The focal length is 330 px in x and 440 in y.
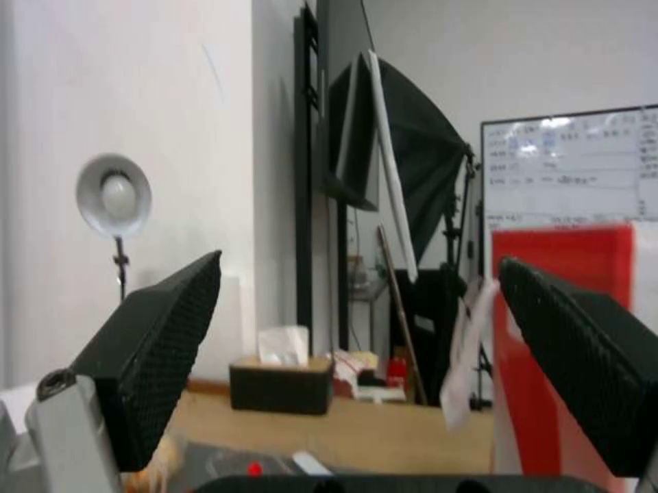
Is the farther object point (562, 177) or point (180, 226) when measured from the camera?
point (562, 177)

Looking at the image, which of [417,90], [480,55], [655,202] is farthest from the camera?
[480,55]

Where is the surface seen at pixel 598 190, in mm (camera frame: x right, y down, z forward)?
(1718, -269, 2084)

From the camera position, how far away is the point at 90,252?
1.009 metres

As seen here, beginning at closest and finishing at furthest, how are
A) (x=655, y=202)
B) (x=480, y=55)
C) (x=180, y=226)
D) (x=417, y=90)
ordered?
(x=180, y=226), (x=417, y=90), (x=655, y=202), (x=480, y=55)

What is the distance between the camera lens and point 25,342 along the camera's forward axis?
42.91 inches

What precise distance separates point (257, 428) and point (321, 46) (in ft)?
2.173

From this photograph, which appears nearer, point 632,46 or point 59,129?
point 59,129

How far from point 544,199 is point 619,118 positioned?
552mm

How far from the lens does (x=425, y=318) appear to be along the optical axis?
253.2 centimetres

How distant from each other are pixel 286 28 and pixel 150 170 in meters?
0.531

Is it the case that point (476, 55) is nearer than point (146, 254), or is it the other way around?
point (146, 254)

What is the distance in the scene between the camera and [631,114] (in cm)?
202.8

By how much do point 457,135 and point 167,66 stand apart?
41.90 inches

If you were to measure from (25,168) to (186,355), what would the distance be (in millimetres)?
1377

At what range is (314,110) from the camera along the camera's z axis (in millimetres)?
1022

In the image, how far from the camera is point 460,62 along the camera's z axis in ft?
8.032

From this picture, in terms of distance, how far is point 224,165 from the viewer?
2.915ft

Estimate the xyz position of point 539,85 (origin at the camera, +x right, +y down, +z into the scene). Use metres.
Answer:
(1.473, -0.846, 2.284)

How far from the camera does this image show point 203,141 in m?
0.904

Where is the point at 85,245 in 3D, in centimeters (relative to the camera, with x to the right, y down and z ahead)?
(-74.8, -0.3, 101.5)

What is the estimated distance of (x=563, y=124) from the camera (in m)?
2.123

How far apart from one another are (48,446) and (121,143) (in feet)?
3.615
